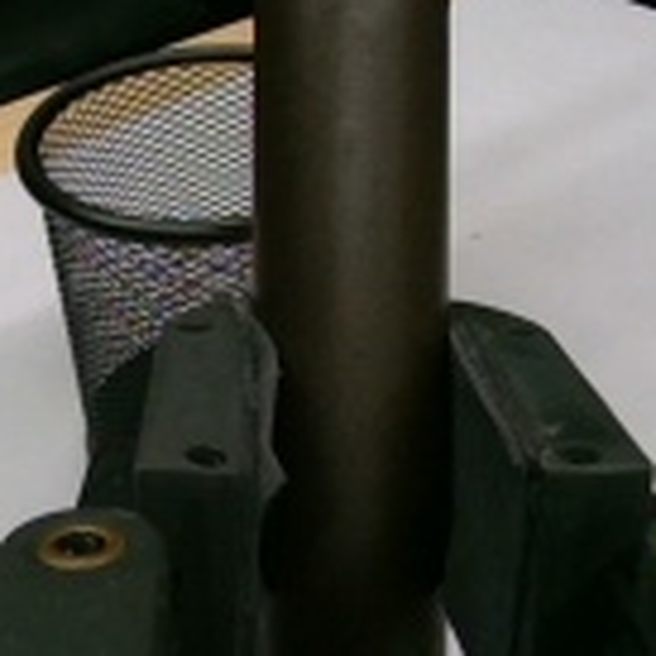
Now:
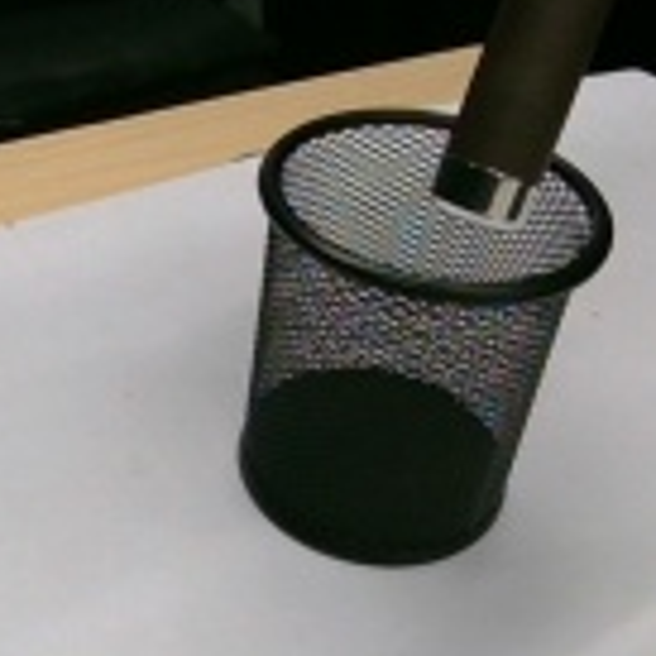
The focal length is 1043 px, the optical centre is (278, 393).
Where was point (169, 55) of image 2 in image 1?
[94, 38]
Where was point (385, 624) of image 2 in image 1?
hidden
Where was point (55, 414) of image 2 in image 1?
out of view
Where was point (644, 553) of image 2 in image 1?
hidden
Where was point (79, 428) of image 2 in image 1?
out of view
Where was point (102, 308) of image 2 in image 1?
out of view
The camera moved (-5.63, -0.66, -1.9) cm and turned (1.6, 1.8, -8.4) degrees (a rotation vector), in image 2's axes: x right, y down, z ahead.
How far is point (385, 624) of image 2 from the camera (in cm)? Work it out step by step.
Same point in image 1: hidden, so can't triangulate
Depth: about 28.2 cm
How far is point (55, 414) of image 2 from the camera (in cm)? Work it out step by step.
Same point in image 1: out of view, so can't triangulate
Depth: about 33.2 cm
